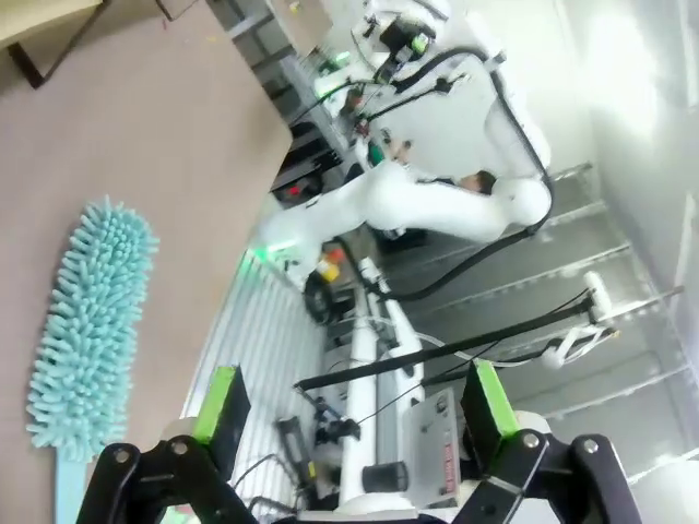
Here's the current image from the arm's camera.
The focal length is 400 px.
> camera to the duster at (91,328) distance pls
1) 58 centimetres 2) 154 centimetres 3) 35 centimetres 4) 94 centimetres
3) 35 centimetres
> Let me know the depth of pixel (674,290).
1) 223 centimetres 2) 488 centimetres 3) 1070 centimetres 4) 102 centimetres
1) 223 centimetres
> Tell me which of pixel (346,433) and pixel (344,157) is more distant from the lens.
1) pixel (344,157) 2) pixel (346,433)
1) pixel (344,157)
> Can you tell how far pixel (677,163) is from the camera?
1) 104 centimetres 2) 188 centimetres
2) 188 centimetres
> Which is further off, pixel (658,354) or pixel (334,430)?
1) pixel (334,430) 2) pixel (658,354)
2) pixel (658,354)
> please estimate depth for pixel (191,280)
1) 28 centimetres 2) 14 centimetres 3) 55 centimetres
3) 55 centimetres
> How distant is pixel (191,280) from the duster at (91,328)?
1) 21 centimetres 2) 11 centimetres
1) 21 centimetres
